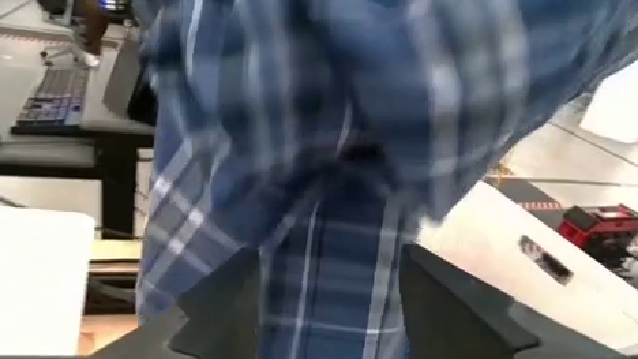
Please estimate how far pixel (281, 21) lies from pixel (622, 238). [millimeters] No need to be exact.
3115 mm
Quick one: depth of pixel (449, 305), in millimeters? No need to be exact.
79 mm
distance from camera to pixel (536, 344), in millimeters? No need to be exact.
63 mm
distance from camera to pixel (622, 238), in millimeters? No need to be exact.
2647 mm
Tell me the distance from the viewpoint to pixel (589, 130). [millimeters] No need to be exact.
4499 mm
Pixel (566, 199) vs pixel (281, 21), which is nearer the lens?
Pixel (281, 21)
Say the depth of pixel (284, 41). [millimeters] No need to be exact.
91 mm
